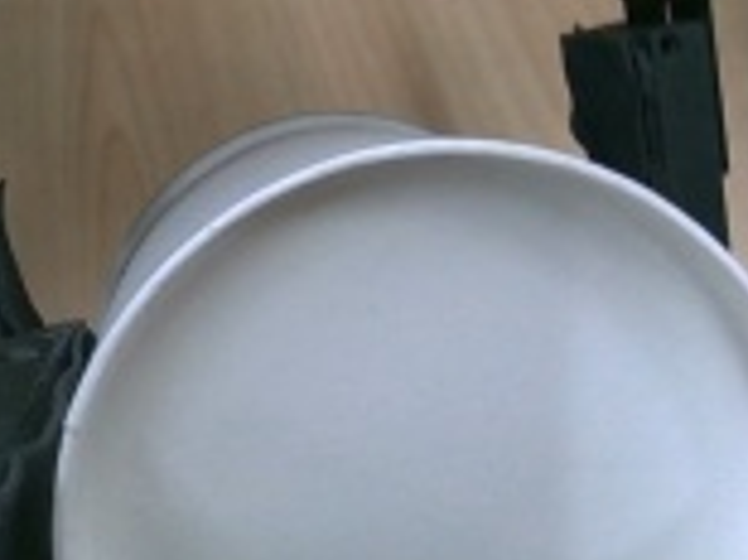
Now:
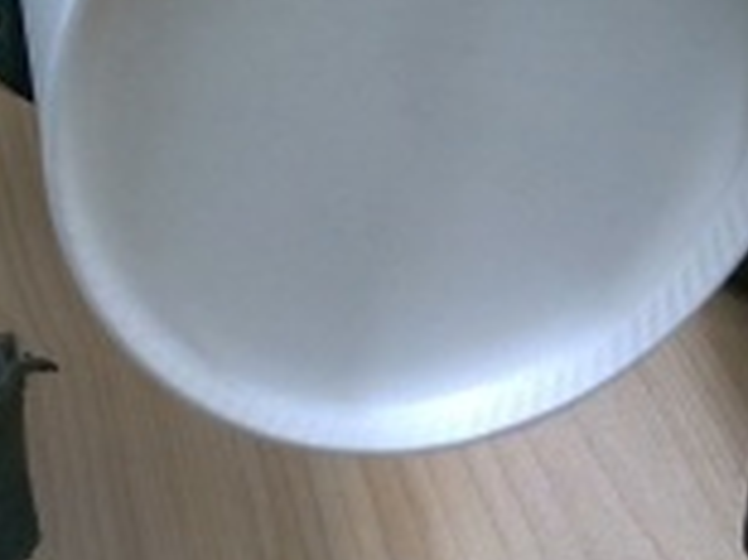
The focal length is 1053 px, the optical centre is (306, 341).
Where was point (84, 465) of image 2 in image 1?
hidden
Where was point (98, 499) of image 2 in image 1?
hidden
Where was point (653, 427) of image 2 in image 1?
out of view
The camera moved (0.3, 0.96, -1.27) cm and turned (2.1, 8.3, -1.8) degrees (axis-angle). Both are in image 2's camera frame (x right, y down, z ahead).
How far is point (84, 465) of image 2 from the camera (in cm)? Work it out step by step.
In image 1: hidden, so can't triangulate
Estimated depth: about 22.8 cm
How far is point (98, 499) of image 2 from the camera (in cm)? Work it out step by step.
In image 1: hidden, so can't triangulate
Estimated depth: about 22.3 cm
